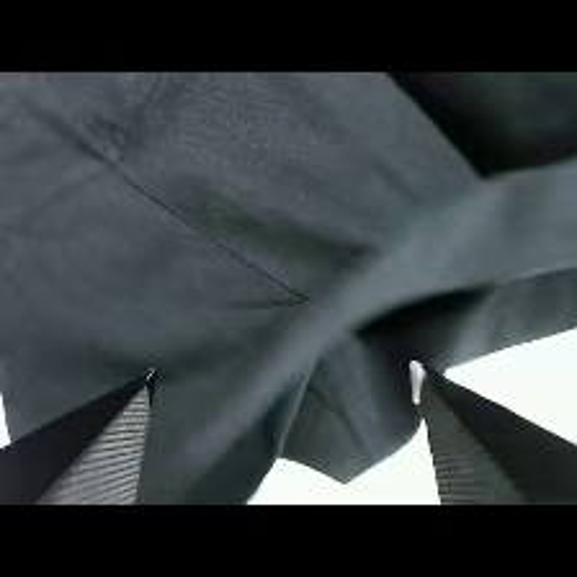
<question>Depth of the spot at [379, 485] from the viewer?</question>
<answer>15.7 in</answer>
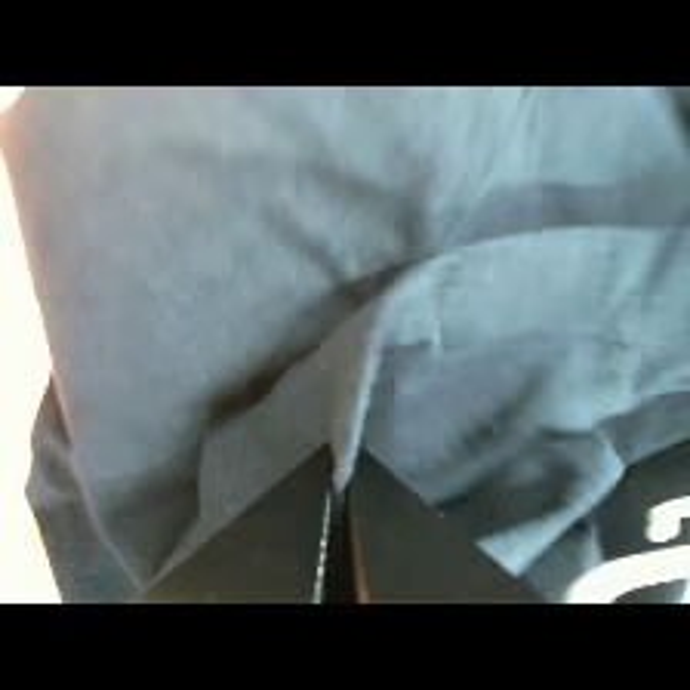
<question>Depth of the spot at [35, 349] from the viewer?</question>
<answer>8.2 in</answer>
